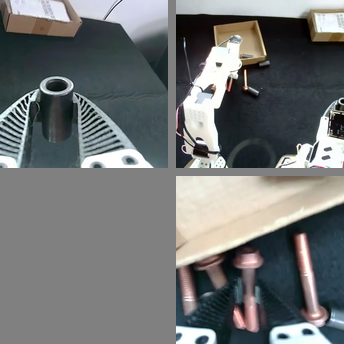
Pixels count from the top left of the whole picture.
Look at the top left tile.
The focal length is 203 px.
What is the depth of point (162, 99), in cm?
52.2
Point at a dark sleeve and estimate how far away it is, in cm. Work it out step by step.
Location: (56, 109)
Endpoints: (40, 109), (73, 109)
Size in pixels = 73 − 40 = 33 px
Physical size ≈ 2.0 cm
Distance from the camera = focal length × physical size ÷ size in pixels = 203 × 2.0 ÷ 33 = 12.3 cm
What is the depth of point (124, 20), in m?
0.74
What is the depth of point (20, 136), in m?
0.09
